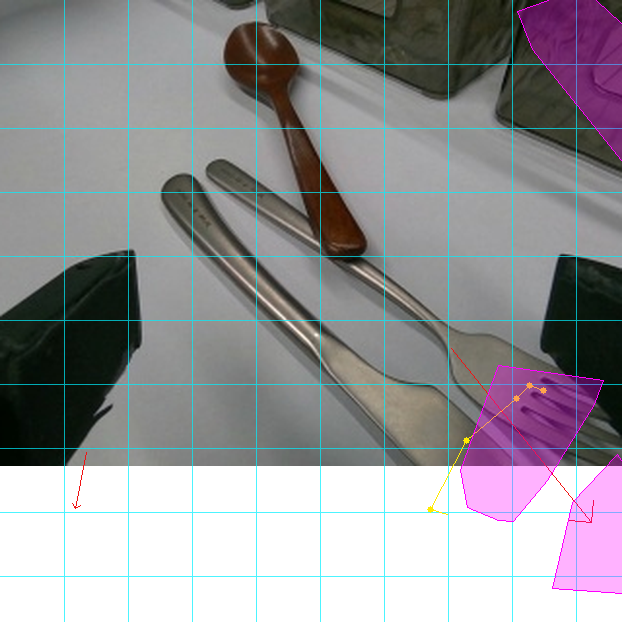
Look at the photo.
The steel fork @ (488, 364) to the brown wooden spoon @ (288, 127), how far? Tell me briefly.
Around 130 millimetres.
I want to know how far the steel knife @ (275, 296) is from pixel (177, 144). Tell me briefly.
I get 106 millimetres.
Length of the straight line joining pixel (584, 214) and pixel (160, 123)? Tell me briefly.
It comes to 203 millimetres.
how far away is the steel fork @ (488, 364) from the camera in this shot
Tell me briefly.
Looks like 131 millimetres.
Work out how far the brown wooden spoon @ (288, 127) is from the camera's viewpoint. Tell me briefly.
The brown wooden spoon @ (288, 127) sits about 199 millimetres away.
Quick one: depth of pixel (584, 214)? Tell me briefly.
164 millimetres, roughly.
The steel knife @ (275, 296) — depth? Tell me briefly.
That's 151 millimetres.
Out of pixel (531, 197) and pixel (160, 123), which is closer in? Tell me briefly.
Pixel (531, 197), by the look of it.
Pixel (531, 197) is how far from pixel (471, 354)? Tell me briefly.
That's roughly 75 millimetres.
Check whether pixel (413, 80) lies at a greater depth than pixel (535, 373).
yes
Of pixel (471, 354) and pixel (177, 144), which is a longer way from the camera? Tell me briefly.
It would be pixel (177, 144).
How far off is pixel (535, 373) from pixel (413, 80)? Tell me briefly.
Best guess: 156 millimetres.
